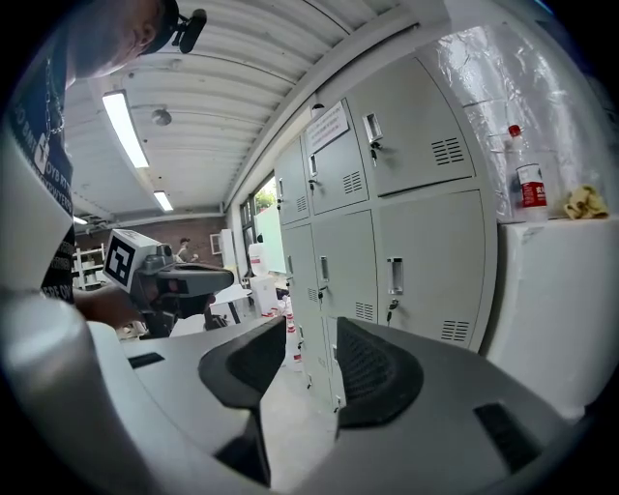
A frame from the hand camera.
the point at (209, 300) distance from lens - 208 mm
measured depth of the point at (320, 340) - 723 mm
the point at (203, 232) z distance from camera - 4157 mm
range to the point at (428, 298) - 314 mm
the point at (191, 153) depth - 1722 mm
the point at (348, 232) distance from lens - 502 mm
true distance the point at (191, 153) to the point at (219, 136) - 606 mm
